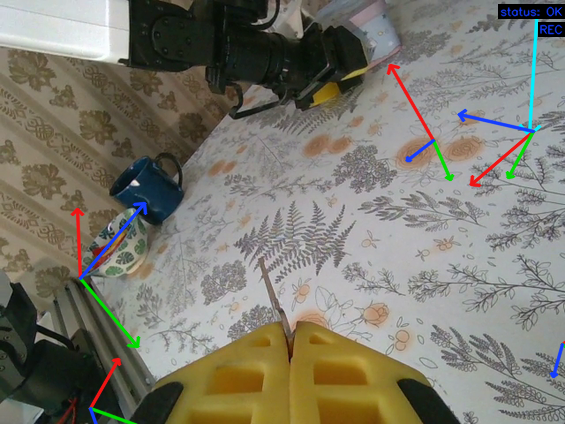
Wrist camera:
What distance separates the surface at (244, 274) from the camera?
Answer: About 36.3cm
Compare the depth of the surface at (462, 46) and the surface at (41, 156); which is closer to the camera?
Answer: The surface at (462, 46)
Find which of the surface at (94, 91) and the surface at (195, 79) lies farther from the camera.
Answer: The surface at (195, 79)
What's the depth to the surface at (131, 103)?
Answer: About 70.3cm
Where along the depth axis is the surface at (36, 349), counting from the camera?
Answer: About 36.7cm
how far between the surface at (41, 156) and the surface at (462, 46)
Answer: About 69.2cm
